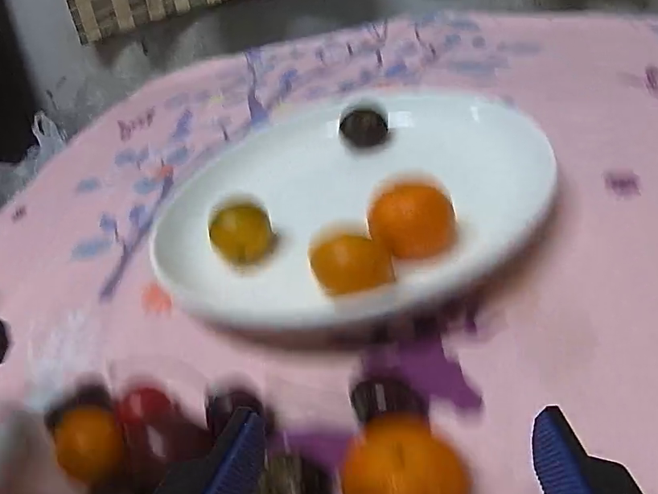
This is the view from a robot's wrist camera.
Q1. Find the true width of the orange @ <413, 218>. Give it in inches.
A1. about 2 in

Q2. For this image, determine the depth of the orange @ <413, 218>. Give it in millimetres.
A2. about 244 mm

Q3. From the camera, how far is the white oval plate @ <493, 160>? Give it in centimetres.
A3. about 32 cm

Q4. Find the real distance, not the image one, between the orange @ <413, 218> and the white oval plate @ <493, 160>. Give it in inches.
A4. about 4 in

